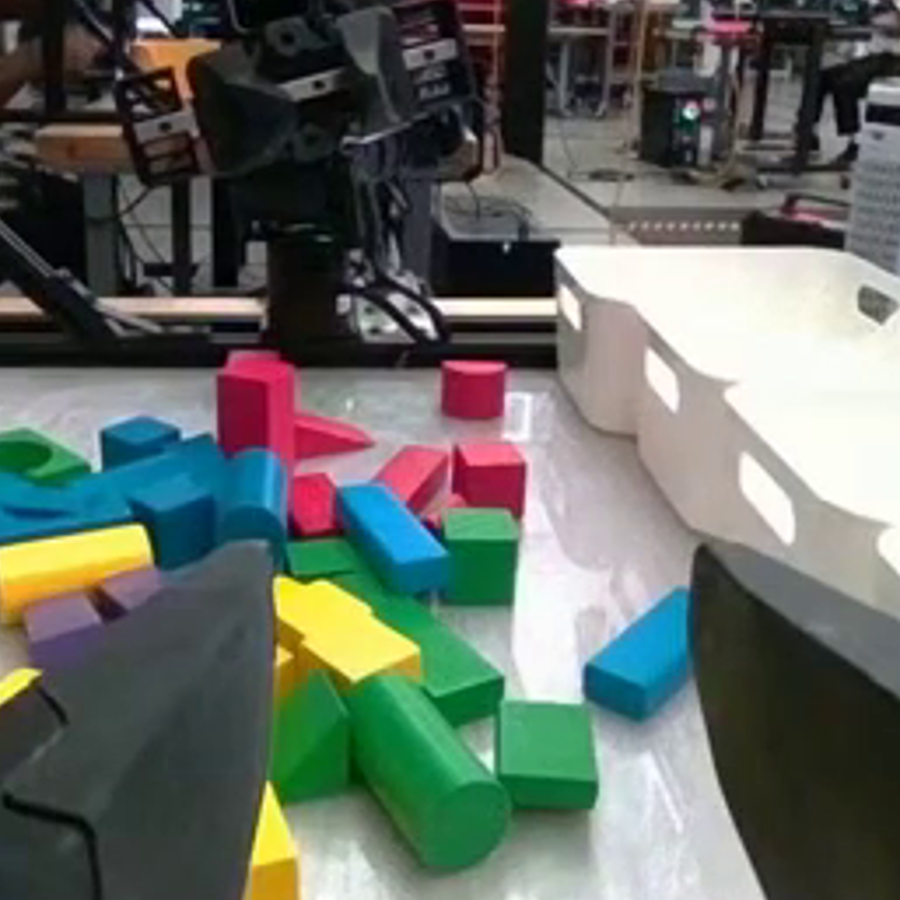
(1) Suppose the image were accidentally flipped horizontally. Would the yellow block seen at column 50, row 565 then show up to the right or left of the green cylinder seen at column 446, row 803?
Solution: right
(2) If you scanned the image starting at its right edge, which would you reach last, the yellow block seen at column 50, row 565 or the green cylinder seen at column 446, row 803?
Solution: the yellow block
